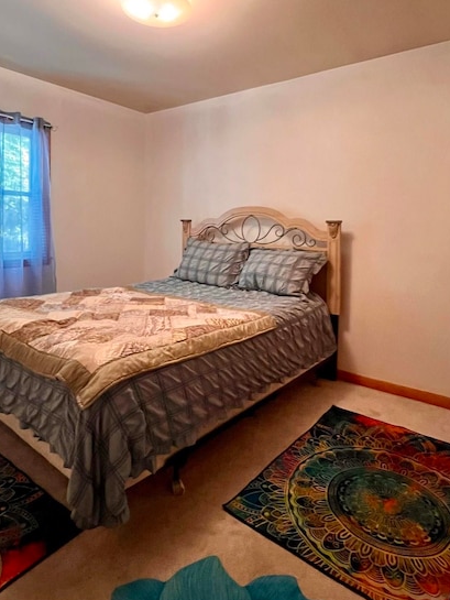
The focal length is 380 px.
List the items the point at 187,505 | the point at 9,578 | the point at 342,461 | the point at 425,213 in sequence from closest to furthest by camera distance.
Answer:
the point at 9,578, the point at 187,505, the point at 342,461, the point at 425,213

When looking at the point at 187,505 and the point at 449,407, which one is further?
the point at 449,407

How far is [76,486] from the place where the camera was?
1406mm

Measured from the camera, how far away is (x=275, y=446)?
232 cm

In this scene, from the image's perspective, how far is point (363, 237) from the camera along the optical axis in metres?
3.01

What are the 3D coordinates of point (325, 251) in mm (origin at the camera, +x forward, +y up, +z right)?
(3090, 422, 810)

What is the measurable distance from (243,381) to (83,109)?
3222 mm

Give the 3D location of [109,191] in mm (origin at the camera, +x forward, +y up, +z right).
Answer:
(4005, 1234, -1294)

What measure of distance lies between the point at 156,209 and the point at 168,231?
334 mm

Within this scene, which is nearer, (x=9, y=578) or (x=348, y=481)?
(x=9, y=578)

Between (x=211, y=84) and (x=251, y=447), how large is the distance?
301 cm

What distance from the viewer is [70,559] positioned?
61.1 inches

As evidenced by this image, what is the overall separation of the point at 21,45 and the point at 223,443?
3.08 metres

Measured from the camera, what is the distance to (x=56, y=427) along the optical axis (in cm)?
158

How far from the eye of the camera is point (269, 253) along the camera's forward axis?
3.18 metres

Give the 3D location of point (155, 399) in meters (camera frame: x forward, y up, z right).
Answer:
(1.60, -0.38, -0.29)

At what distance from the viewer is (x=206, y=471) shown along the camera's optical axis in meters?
2.08

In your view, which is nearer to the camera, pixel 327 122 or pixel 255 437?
pixel 255 437

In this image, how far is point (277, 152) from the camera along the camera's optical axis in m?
3.31

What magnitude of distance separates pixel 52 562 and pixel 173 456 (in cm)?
55

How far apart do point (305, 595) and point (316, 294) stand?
79.8 inches

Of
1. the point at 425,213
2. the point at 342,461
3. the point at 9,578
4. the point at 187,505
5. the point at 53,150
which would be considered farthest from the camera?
the point at 53,150

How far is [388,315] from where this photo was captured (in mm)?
3000
